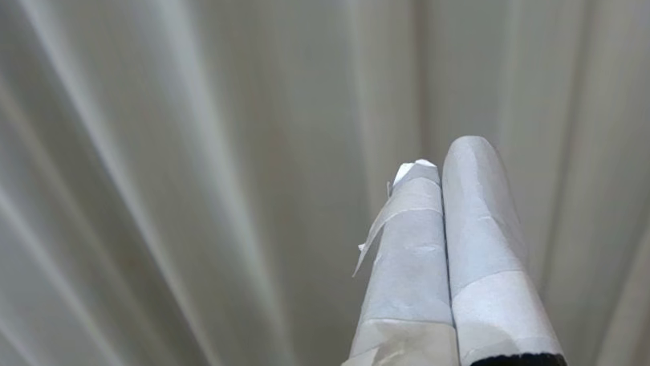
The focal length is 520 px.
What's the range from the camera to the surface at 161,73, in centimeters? 66.1 centimeters
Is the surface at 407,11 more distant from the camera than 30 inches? No
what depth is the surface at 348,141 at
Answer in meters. 0.696 meters
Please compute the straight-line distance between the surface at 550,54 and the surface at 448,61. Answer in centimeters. 12.2 centimeters
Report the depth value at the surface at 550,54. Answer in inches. 21.8 inches
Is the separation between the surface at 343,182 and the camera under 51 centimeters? No
